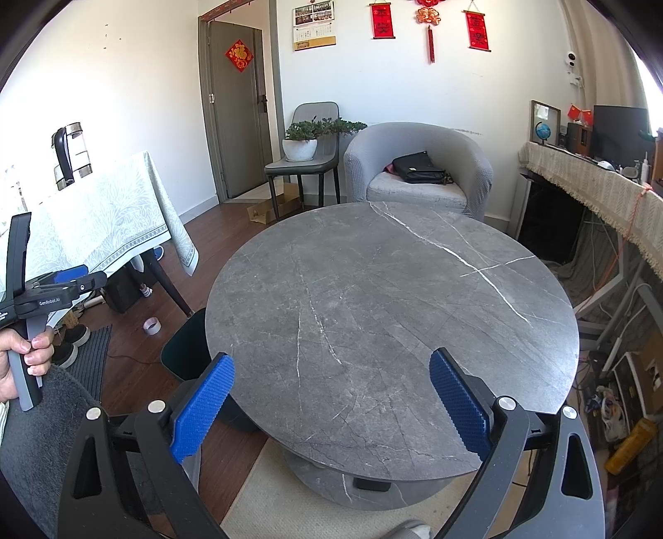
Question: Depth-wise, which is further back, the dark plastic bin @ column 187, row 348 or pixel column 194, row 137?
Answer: pixel column 194, row 137

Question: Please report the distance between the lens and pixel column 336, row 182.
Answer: 5.5 ft

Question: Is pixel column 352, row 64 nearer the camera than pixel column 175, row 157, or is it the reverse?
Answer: pixel column 352, row 64

